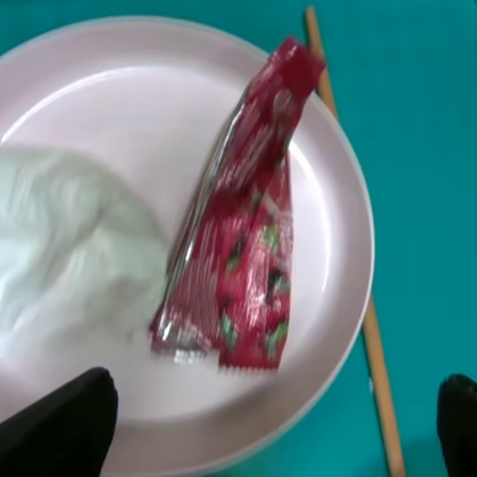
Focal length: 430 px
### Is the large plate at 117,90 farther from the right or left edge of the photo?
right

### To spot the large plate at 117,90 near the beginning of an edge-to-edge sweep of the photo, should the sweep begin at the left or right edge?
left

